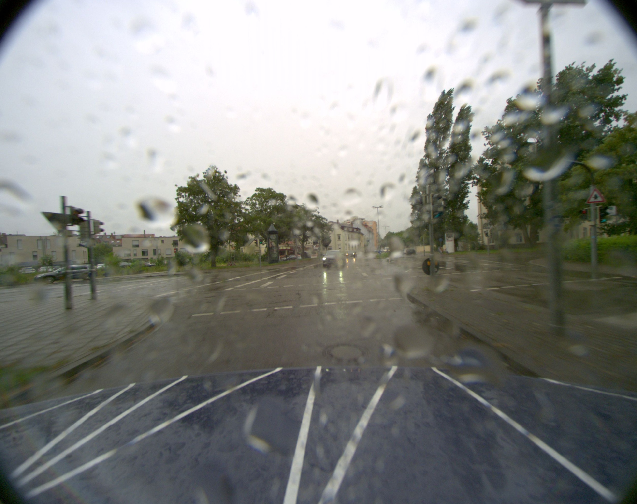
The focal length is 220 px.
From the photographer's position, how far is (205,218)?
25636mm

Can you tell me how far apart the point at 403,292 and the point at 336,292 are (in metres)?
2.53

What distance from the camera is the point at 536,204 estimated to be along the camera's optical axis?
36.3 metres

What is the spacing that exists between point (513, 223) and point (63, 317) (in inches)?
2114

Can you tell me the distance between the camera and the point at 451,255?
35.9 meters

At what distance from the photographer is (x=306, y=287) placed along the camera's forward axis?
10409 mm

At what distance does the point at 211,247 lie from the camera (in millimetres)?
27363

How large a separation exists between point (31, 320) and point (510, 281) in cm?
1665

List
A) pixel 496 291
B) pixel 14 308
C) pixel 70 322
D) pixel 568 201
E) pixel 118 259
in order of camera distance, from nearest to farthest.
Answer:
pixel 70 322 < pixel 496 291 < pixel 14 308 < pixel 568 201 < pixel 118 259

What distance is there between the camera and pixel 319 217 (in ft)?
136

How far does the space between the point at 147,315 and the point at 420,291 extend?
8527 mm

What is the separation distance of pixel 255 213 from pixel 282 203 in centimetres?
528

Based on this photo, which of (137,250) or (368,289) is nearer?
(368,289)

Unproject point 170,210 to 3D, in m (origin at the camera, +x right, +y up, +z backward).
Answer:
(-17.20, 5.09, -25.82)

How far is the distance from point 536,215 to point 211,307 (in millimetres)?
45241

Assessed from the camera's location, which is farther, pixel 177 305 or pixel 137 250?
pixel 137 250

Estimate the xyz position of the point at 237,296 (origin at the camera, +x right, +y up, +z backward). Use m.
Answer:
(-3.33, -1.67, -9.02)

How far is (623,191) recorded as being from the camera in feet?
57.3

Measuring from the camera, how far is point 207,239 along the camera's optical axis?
27169 mm

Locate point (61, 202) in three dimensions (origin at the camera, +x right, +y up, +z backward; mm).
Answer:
(-7891, 1592, -6841)

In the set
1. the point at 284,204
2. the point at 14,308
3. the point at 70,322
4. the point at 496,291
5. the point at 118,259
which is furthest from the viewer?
the point at 118,259

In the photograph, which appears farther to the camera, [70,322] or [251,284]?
[251,284]

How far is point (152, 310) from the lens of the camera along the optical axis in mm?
7152
